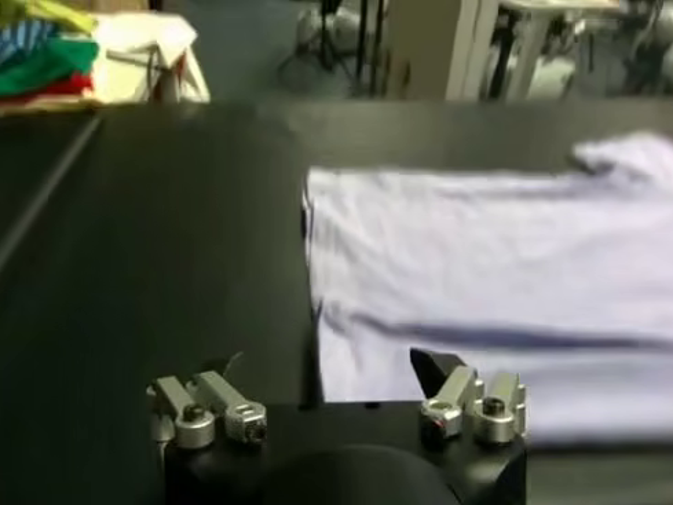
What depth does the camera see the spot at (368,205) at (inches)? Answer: about 18.0 inches
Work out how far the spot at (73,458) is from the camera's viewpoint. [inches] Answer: about 9.6 inches
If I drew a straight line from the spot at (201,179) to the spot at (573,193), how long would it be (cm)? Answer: about 40.1 centimeters
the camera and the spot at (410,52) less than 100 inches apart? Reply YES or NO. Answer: YES
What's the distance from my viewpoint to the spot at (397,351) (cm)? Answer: about 31.6 centimeters
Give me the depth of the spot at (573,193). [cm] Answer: about 49.9 centimeters
